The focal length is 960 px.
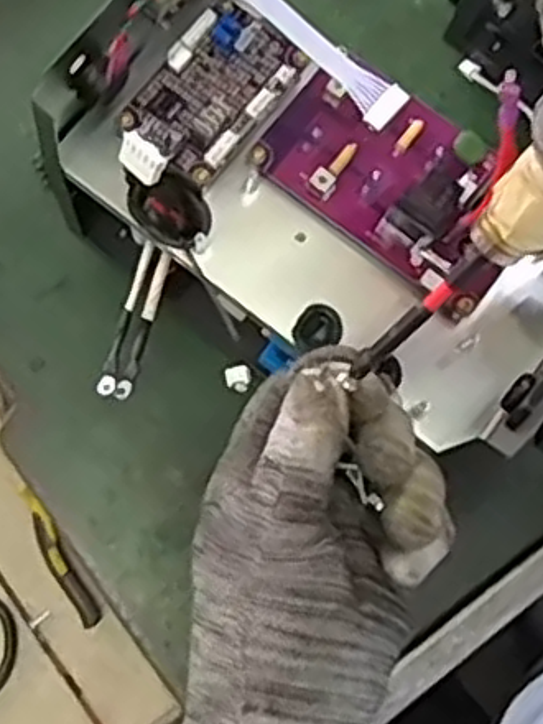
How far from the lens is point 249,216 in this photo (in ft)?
1.66

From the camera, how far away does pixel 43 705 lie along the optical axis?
0.66 meters

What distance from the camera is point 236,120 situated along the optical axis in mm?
483

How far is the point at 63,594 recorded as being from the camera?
26.45 inches

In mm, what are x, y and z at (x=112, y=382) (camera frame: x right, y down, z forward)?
(-88, 11, 527)

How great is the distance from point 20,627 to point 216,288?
0.32 m

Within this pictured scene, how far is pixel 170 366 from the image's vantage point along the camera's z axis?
61.2 cm

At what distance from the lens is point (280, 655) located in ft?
1.08

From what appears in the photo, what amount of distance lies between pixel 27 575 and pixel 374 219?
36.0cm

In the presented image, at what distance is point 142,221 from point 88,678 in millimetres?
341

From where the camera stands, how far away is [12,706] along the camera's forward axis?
0.65m

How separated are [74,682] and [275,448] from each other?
1.287 ft

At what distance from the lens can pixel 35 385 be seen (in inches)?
23.94

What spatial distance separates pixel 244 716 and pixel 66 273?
36.1 centimetres

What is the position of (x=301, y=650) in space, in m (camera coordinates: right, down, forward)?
(0.009, 0.095, 0.330)

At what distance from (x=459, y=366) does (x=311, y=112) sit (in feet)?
0.50

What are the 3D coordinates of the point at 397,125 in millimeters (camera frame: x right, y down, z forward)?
(65, -125, 508)

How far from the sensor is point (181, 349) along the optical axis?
61.2 centimetres
